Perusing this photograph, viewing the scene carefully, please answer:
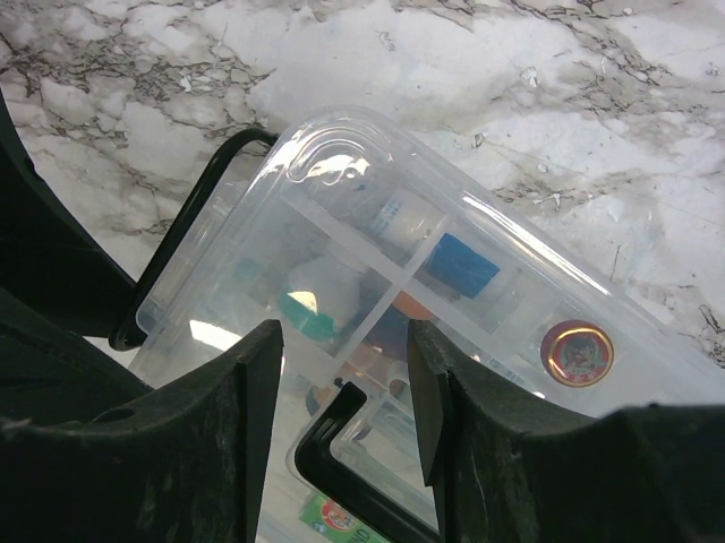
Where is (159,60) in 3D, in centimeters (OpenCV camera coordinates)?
(-12.9, -13.4, 27.7)

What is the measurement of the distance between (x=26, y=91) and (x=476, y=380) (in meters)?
0.35

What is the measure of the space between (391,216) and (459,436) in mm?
86

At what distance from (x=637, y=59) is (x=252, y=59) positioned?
0.732 ft

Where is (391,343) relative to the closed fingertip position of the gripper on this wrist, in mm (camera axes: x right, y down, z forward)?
(16, 6, 6)

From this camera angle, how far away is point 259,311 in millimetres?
157

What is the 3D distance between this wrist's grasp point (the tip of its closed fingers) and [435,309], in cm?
3.2

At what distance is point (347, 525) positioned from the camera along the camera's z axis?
0.576 ft

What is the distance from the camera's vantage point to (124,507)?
0.179 feet

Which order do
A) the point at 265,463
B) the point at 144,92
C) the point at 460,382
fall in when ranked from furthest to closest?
the point at 144,92 → the point at 265,463 → the point at 460,382

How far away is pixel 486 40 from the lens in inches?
10.00

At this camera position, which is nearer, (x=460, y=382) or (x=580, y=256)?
(x=460, y=382)

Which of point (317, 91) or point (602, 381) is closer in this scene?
point (602, 381)

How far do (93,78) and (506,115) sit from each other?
0.857 feet

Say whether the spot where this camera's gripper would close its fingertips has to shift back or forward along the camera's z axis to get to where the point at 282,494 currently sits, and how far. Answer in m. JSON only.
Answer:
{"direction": "forward", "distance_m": 0.031}

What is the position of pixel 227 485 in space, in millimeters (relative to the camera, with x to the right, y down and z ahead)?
(-27, 41, 86)

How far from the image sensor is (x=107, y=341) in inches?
7.74

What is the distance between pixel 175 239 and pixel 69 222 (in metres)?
0.04

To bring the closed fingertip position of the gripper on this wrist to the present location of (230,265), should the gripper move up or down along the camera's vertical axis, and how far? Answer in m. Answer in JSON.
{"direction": "up", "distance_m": 0.021}

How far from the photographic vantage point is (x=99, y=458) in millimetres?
46

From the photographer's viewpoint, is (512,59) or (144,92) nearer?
(512,59)

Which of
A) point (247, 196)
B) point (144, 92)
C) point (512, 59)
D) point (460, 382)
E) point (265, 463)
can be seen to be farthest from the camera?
point (144, 92)

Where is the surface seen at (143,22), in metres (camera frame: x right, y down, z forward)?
(-0.138, -0.156, 0.274)

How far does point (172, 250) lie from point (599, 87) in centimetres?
24.3

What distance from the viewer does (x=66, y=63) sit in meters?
0.28

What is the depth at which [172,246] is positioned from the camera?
0.520 ft

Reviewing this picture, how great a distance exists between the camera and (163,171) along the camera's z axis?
28.9 centimetres
